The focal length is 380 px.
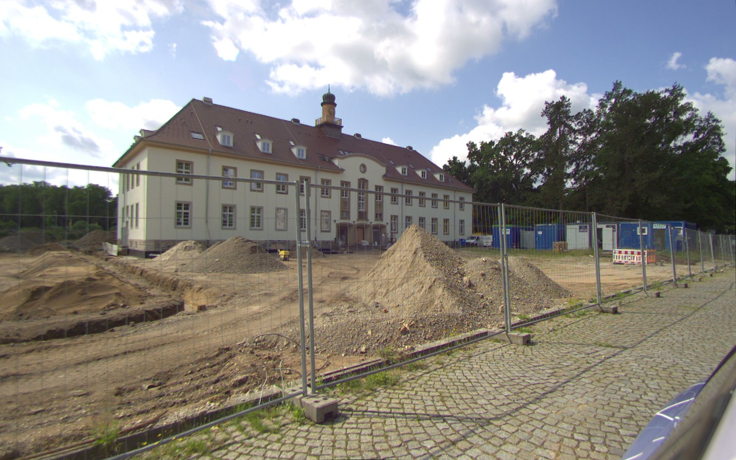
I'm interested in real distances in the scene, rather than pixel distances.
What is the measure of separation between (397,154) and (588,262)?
119 feet

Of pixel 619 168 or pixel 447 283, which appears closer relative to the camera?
pixel 447 283

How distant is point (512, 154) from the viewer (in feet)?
251

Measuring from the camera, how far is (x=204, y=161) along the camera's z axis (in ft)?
120

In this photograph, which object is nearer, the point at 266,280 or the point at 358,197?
the point at 266,280

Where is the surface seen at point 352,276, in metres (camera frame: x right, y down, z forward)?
(-0.55, 2.47, 19.21)

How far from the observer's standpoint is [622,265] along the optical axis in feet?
86.4

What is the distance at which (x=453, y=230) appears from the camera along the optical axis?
204 feet

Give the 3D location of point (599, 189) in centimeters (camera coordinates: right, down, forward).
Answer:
(3426, -510, 5513)

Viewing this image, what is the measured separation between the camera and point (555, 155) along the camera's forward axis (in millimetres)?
60766

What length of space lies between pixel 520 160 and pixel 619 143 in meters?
25.4

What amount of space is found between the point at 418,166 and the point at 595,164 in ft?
96.1

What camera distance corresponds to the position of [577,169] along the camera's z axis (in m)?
58.2

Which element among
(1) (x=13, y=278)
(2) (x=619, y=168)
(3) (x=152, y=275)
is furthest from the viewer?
(2) (x=619, y=168)

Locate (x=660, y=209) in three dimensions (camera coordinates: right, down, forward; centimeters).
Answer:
(4324, -224, 5527)

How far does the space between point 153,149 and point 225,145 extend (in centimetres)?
708

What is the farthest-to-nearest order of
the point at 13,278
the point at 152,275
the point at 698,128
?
the point at 698,128 > the point at 152,275 > the point at 13,278

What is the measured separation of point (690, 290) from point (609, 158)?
47.6 m

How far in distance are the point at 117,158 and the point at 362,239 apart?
2941 cm

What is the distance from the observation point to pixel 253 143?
4203 cm

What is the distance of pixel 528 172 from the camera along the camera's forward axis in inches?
2992

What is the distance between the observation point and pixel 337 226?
4711 cm
